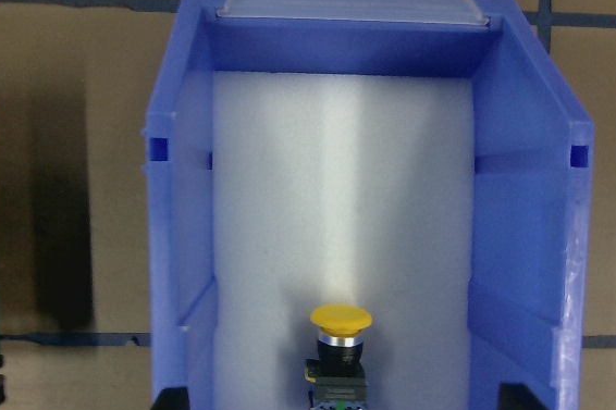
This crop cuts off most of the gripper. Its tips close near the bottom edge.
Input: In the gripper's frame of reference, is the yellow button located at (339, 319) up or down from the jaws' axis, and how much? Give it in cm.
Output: In the tool frame, the vertical correction needed to align with the yellow button located at (339, 319) is 2.7 cm down.
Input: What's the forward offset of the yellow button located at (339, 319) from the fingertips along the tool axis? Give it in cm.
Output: To be level with the yellow button located at (339, 319), the gripper must still advance 16.4 cm.
